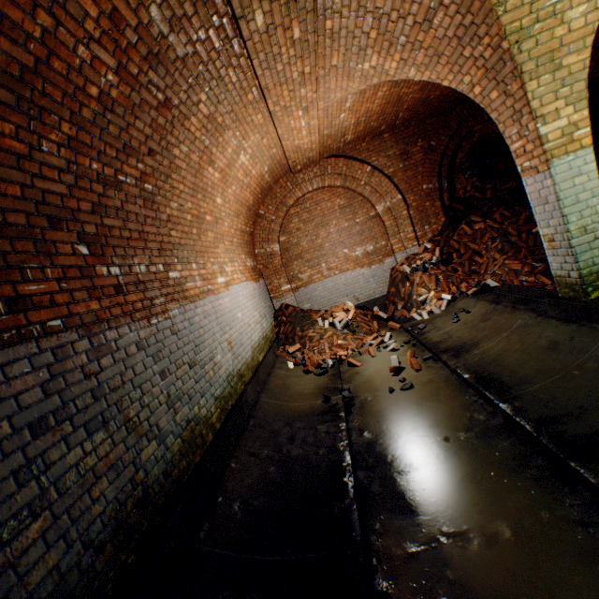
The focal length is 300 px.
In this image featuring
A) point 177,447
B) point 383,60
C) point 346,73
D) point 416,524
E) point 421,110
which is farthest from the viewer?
point 421,110

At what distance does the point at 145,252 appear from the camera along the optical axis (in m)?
3.32

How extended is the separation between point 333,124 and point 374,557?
279 inches

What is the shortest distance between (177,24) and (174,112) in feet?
2.78

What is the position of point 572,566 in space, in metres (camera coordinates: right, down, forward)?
(1.62, 1.58, 1.77)

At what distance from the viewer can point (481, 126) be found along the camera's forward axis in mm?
8328

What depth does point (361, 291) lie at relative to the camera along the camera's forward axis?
9180 mm

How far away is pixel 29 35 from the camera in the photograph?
1.89 m

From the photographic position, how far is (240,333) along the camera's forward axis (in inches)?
218

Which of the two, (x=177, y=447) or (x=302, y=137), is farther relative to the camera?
(x=302, y=137)

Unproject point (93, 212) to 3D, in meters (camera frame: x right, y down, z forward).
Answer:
(-1.81, -0.76, 2.63)

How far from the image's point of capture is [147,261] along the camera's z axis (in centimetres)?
332

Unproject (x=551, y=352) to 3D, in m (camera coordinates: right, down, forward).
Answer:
(2.94, 0.62, 3.49)

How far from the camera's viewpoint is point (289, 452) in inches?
141

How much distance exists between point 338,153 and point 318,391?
658 centimetres

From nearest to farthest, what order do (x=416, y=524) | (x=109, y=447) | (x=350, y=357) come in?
(x=109, y=447), (x=416, y=524), (x=350, y=357)

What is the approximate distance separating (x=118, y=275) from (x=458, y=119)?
904cm

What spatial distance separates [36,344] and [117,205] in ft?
5.28

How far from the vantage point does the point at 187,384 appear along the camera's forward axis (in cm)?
337

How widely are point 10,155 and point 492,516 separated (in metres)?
4.17

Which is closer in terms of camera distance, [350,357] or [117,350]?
[117,350]

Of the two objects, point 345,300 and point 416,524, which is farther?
point 345,300

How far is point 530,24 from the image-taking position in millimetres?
2924
